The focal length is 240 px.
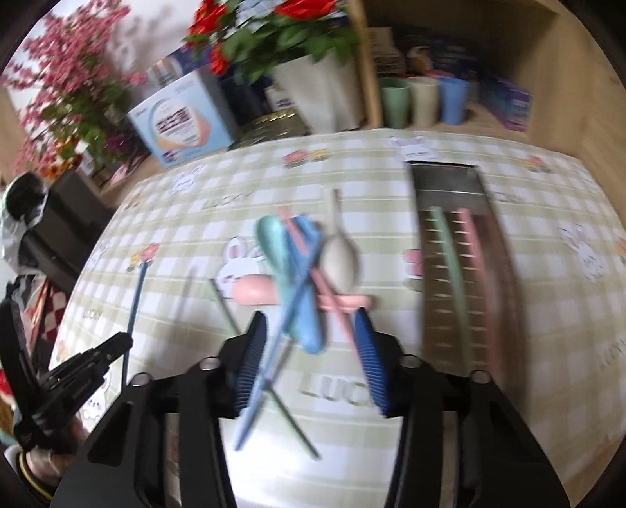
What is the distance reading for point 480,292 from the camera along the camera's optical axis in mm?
190

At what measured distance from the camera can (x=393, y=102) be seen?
0.360 metres

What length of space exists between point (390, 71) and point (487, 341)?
0.592 m

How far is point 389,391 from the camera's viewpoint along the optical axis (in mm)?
67

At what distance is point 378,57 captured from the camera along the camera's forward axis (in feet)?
1.326

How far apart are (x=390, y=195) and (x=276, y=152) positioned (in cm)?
24.2

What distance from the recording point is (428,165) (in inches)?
9.89

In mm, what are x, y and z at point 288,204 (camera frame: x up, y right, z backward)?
(74, -28, -322)

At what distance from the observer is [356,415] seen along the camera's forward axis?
0.163m

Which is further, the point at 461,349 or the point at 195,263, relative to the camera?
the point at 195,263

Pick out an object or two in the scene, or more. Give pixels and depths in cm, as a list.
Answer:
- green chopstick (449, 262): 21.6 cm
- tray (446, 183): 26.1 cm
- cream spoon (341, 254): 23.7 cm

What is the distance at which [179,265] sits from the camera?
1.015ft

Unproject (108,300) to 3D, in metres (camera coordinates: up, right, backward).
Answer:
(-0.072, -0.353, -0.315)

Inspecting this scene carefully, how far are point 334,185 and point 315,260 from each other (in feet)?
0.448

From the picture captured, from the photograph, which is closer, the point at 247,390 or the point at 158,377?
the point at 247,390

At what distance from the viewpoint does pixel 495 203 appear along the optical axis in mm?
243

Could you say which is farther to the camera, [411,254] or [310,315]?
[411,254]

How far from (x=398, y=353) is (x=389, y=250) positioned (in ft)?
0.576
